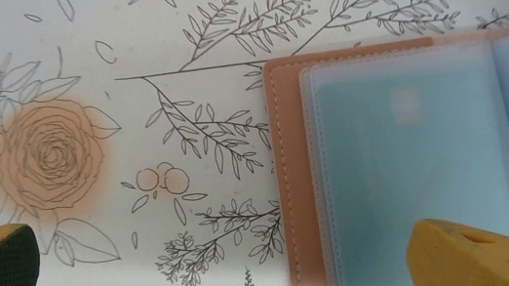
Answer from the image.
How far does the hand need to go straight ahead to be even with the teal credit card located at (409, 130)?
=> Roughly 0.041 m.
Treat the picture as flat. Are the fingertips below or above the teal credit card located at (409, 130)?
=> The fingertips appear below the teal credit card located at (409, 130) in the picture.
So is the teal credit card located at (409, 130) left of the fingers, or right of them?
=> Pretty sure it's right.
